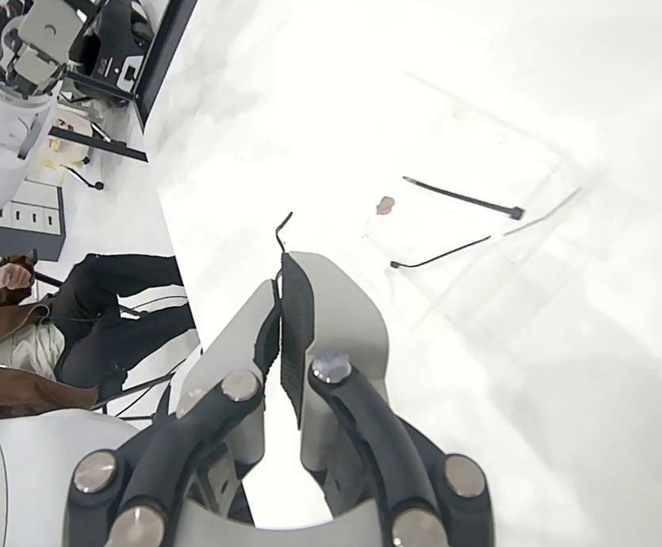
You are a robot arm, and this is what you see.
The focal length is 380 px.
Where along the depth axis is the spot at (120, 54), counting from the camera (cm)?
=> Approximately 177.0 cm.
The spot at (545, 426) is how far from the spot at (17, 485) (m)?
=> Approximately 0.502 m.
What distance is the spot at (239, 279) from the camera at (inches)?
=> Approximately 13.6 in.
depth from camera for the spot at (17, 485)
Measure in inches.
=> Approximately 14.9 in.
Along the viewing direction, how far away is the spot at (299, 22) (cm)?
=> Approximately 30.8 cm.
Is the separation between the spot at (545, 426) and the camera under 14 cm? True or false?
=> False.
